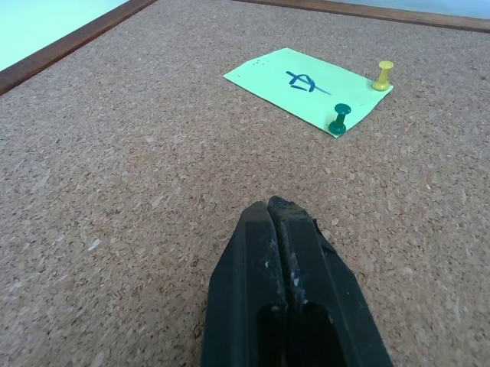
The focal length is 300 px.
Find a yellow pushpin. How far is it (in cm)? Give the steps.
Position in the image: (383, 74)
Opposite edges: (379, 90), (388, 61)
Size in the image = √((388 − 379)² + (90 − 61)²) = 30 px
Physical size ≈ 1.4 cm
Depth = focal length × physical size ÷ size in the image = 300 × 1.4 ÷ 30 = 14.0 cm
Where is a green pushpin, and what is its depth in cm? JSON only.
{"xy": [338, 123], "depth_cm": 13.5}
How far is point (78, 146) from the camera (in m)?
0.13
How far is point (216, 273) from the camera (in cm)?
7.4
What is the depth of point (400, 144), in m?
0.13
